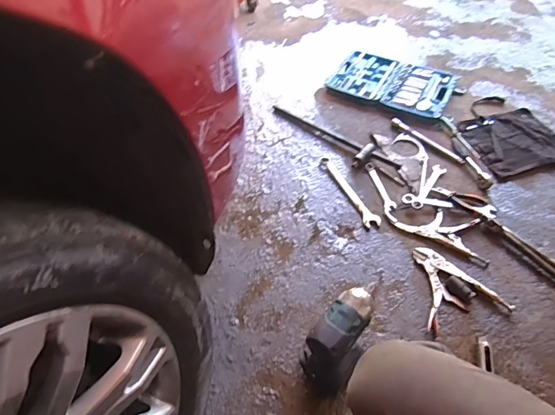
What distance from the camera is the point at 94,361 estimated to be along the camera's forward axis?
46.4 cm

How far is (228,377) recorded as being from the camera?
77.6 centimetres

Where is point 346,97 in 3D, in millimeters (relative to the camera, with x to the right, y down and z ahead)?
(229, -364, 1332)

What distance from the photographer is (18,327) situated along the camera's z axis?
0.955 ft

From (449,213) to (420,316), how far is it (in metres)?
0.31

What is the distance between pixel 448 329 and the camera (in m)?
0.83

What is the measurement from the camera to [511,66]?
4.871 feet

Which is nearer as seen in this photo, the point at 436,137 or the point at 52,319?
the point at 52,319

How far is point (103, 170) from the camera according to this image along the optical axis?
0.39 meters

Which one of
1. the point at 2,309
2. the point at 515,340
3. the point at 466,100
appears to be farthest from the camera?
the point at 466,100

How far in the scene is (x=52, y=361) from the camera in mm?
341

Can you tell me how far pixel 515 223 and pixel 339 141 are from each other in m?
0.51

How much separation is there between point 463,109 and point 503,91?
0.607ft

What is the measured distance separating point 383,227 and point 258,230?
311mm

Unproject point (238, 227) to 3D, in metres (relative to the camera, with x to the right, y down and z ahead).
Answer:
(-0.099, 0.051, 1.013)

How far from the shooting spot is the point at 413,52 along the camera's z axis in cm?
154.0

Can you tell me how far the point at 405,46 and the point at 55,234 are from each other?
1566mm

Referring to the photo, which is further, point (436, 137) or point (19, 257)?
point (436, 137)

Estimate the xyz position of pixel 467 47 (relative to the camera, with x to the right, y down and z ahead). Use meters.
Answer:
(0.739, -0.622, 1.562)

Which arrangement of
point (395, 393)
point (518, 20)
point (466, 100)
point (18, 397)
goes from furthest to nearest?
1. point (518, 20)
2. point (466, 100)
3. point (395, 393)
4. point (18, 397)

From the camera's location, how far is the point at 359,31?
1.67 metres

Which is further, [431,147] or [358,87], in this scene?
[358,87]

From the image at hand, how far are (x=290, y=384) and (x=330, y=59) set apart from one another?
1.19m
